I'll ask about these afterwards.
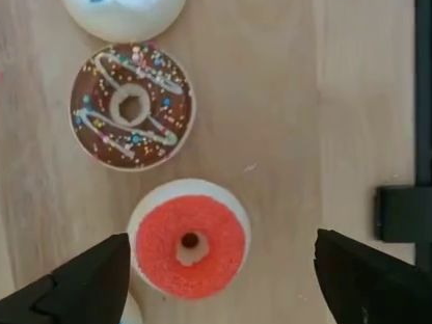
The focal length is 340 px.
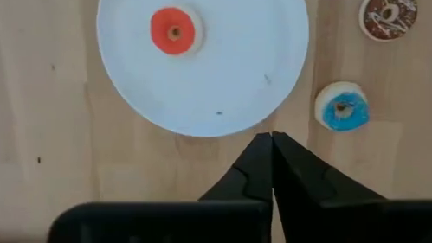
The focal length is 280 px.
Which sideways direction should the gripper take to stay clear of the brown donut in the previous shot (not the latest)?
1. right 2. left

1

